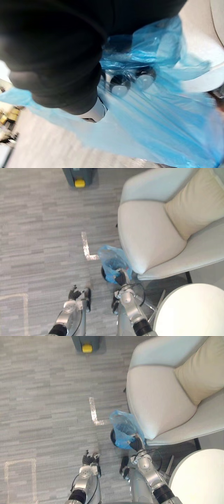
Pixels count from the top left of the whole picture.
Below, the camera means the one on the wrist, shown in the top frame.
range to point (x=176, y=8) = 8 cm
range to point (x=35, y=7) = 4 cm
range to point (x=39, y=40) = 4 cm
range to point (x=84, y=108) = 10 cm
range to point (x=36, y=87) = 6 cm
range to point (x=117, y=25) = 7 cm
